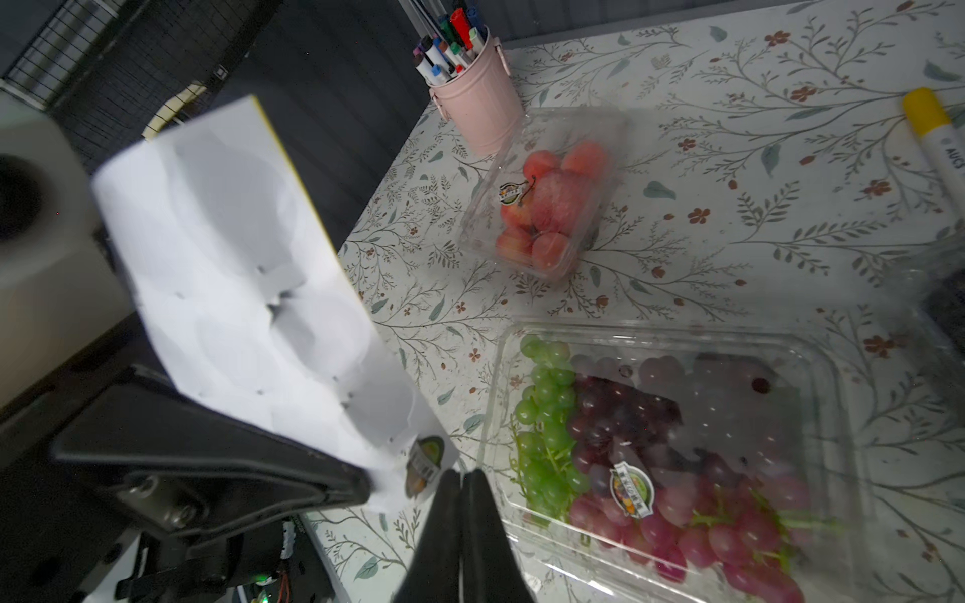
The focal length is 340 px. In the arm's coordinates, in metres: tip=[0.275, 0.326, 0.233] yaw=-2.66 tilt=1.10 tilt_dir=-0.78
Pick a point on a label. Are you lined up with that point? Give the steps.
Label: at (631, 486)
Going straight down, the gripper lands at: (469, 488)
Gap right in the picture ≈ 0.027 m
Gap up in the picture ≈ 0.008 m
Picture right, in the arm's axes = (cos(yaw), sin(yaw)) = (cos(-2.66), sin(-2.66)) = (-0.886, -0.463)
Picture up, in the arm's axes = (-sin(yaw), cos(yaw)) = (0.463, -0.886)
Move = gap right * picture right + gap up * picture up = 0.027 * (-0.886, -0.463) + 0.008 * (0.463, -0.886) = (-0.020, -0.020) m
New position = tip + move = (0.275, 0.326) + (-0.020, -0.020) = (0.255, 0.306) m
Length of the move = sqrt((-0.020)^2 + (-0.020)^2) = 0.028 m
Lined up (within 0.02 m)? 0.028 >= 0.02, so no
